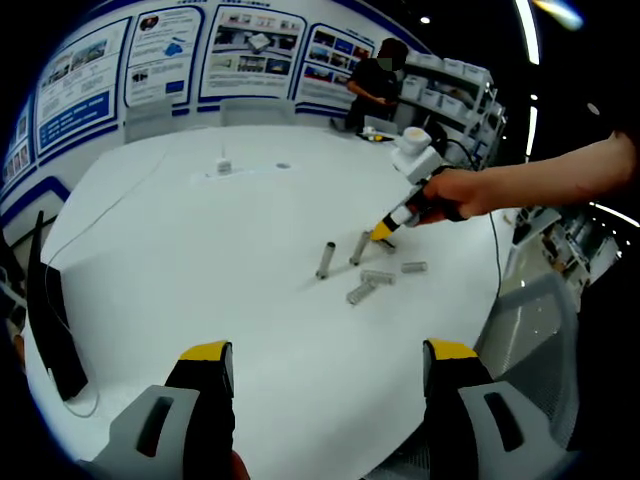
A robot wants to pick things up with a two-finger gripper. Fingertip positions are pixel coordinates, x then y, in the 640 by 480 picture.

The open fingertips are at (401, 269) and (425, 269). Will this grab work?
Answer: No

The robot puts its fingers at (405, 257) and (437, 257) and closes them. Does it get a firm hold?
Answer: No

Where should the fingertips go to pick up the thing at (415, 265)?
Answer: [[393, 269], [430, 267]]

